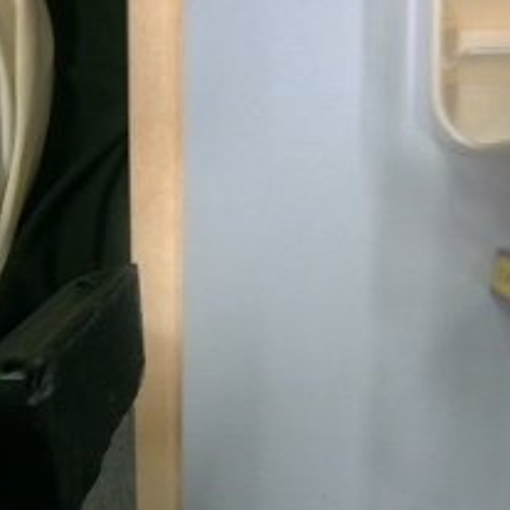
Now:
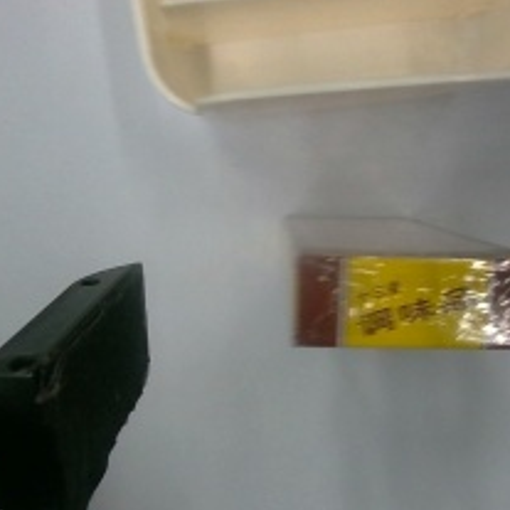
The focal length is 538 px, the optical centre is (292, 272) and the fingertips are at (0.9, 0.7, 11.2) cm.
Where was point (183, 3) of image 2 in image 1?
[488, 53]
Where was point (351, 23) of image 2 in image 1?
out of view
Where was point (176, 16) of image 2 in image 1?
[463, 60]
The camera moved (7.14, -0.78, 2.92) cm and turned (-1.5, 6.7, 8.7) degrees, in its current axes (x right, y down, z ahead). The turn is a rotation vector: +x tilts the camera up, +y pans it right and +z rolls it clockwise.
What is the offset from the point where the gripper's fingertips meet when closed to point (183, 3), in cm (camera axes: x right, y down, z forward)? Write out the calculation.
Match in image 1: (488, 53)
Lens distortion: small
With the camera's turn undone = (488, 53) rotated by (1.5, -6.7, -8.7) degrees = (386, 22)
Shift in x = 386 - 183 = 203 px
Pixels from centre = 386 - 292 = 94 px
Depth = (focal length * move right - pixels from centre * move ahead) / shift = (538 * 7.14 - 94 * 2.92) / 203 = (3841.32 - 274.48) / 203 = 3566.84 / 203 = 17.6 cm
Right of the camera = (x - centre x) * depth / focal length = (183 - 292) * 17.6 / 538 = -3.6 cm
Down from the camera = (y - centre y) * depth / focal length = (3 - 272) * 17.6 / 538 = -8.8 cm
Offset = (right, down, depth) - fingertips = (-3.6, -8.8, 17.6) - (0.9, 0.7, 11.2) = (-4.5, -9.5, 6.4) cm
Would the fingertips close on that exact spot? no
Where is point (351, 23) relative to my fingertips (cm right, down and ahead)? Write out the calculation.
Match in image 1: out of view, so can't triangulate
Depth: about 22.8 cm
Right of the camera = (x - centre x) * depth / focal length = (351 - 292) * 22.8 / 538 = 2.5 cm
Down from the camera = (y - centre y) * depth / focal length = (23 - 272) * 22.8 / 538 = -10.6 cm
Offset = (right, down, depth) - fingertips = (2.5, -10.6, 22.8) - (0.9, 0.7, 11.2) = (1.6, -11.3, 11.6) cm
Would the fingertips close on that exact spot? no
